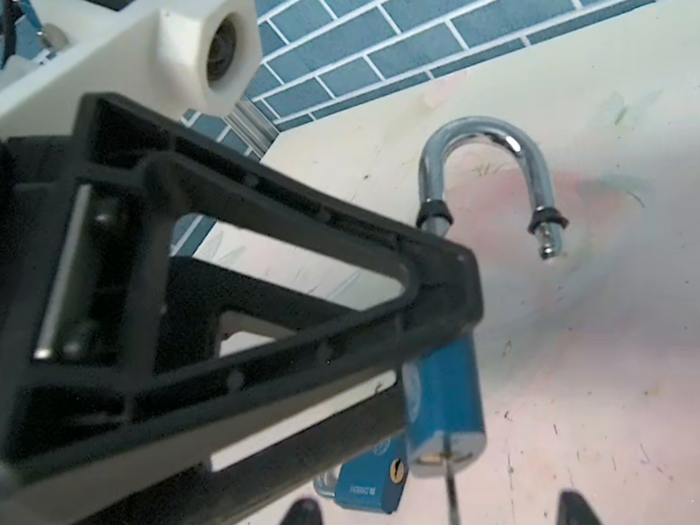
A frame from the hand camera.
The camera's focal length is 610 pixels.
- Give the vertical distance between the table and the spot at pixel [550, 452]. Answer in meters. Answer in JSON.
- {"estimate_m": 0.000}
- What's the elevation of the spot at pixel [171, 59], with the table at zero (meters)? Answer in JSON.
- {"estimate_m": 0.221}
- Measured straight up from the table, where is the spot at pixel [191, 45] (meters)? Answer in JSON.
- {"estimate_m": 0.220}
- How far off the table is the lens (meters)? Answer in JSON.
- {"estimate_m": 0.236}
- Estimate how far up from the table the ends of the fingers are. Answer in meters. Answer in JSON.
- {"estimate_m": 0.159}
